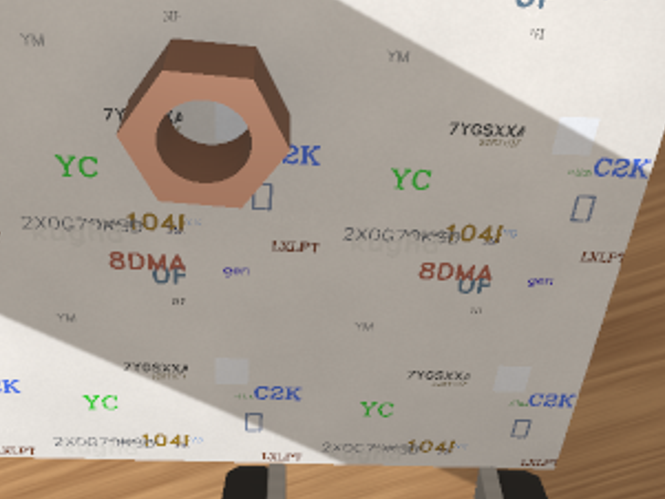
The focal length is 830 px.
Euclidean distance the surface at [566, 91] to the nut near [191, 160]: 7.0 centimetres
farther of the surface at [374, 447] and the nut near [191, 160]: the surface at [374, 447]
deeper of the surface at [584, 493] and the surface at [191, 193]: the surface at [584, 493]
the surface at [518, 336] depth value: 19.0 centimetres
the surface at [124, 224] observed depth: 16.6 centimetres
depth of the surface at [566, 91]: 15.3 centimetres
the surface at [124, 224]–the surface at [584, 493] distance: 15.5 centimetres
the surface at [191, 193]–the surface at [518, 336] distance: 8.4 centimetres
